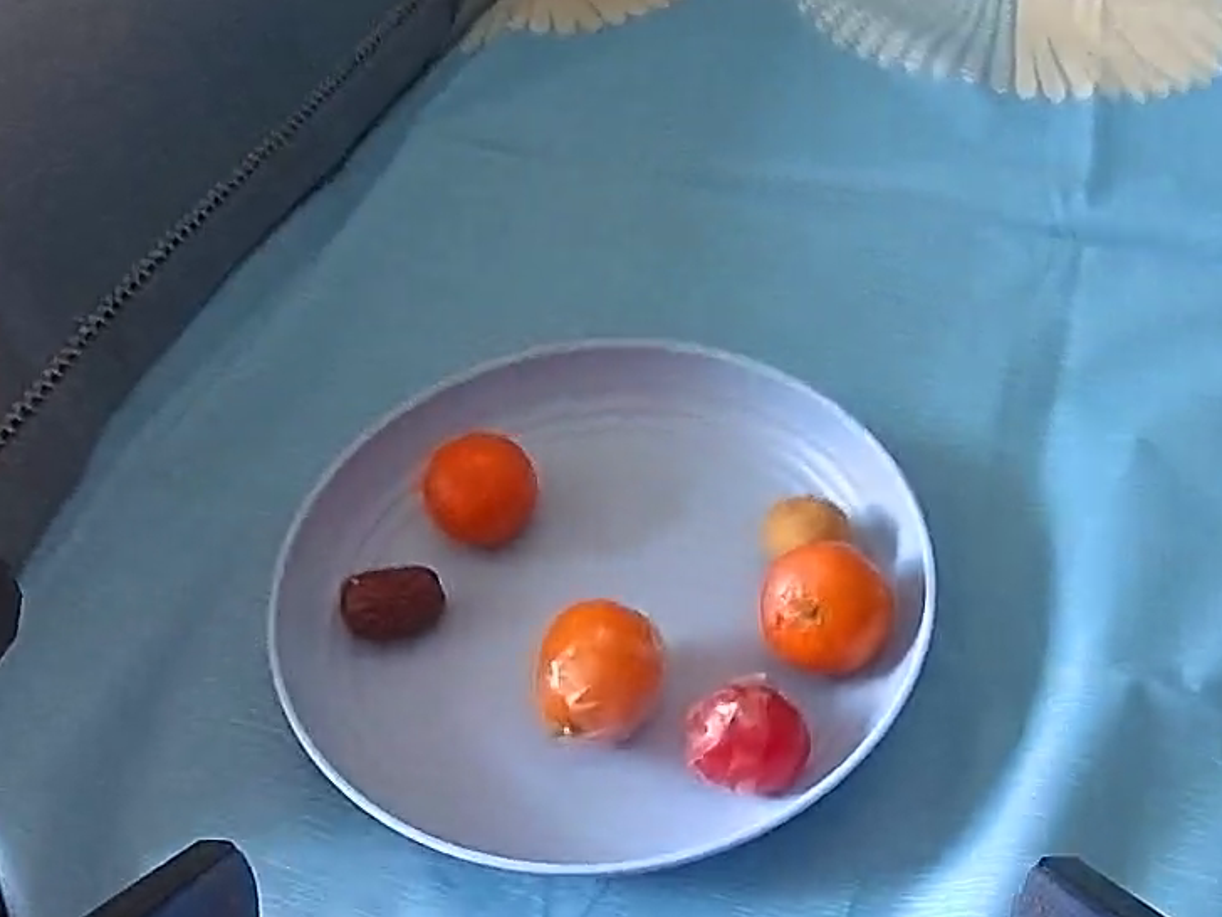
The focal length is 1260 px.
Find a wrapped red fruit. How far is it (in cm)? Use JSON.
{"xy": [747, 738], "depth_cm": 32.2}
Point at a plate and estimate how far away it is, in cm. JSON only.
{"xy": [400, 771], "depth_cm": 34.6}
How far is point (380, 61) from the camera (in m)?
0.583
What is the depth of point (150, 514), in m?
0.410
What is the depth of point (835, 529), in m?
0.369
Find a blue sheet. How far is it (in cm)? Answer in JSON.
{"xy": [1155, 788], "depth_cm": 32.2}
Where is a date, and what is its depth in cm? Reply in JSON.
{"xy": [391, 603], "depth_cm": 37.1}
